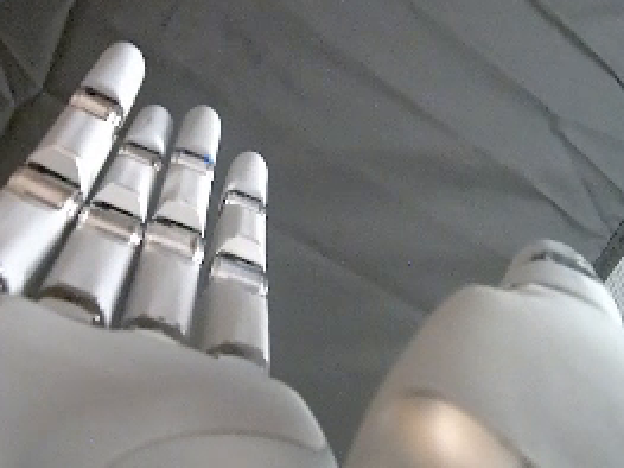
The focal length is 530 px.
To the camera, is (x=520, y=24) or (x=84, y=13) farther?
(x=520, y=24)

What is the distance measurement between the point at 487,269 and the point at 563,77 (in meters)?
0.243

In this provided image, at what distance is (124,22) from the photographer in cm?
51.8

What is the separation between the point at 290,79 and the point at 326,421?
421 millimetres

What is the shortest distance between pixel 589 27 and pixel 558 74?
63mm

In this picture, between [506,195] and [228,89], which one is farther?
[506,195]

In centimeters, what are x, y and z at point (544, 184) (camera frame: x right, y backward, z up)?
(29.4, -75.6, 6.2)

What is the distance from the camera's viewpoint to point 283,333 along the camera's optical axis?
2.230ft

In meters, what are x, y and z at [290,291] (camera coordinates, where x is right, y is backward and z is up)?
(-0.032, -0.667, -0.065)

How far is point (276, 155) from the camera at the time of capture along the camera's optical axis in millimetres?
616

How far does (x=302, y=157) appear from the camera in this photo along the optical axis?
628 mm

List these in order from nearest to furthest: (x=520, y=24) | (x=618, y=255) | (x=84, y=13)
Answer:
(x=84, y=13) → (x=520, y=24) → (x=618, y=255)

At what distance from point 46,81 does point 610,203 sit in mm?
742

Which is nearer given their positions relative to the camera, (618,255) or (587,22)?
(587,22)

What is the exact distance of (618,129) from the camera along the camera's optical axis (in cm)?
77.4

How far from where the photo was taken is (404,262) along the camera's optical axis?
714mm

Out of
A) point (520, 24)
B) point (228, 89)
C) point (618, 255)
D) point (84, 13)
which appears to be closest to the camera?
point (84, 13)

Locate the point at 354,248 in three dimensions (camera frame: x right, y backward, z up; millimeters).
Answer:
(47, -684, -15)

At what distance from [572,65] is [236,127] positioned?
1.428 ft

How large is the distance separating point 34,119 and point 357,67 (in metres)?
0.365

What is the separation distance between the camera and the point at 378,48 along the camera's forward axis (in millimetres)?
626

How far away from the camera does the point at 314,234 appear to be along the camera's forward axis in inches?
25.95

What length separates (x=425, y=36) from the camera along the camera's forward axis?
643 millimetres
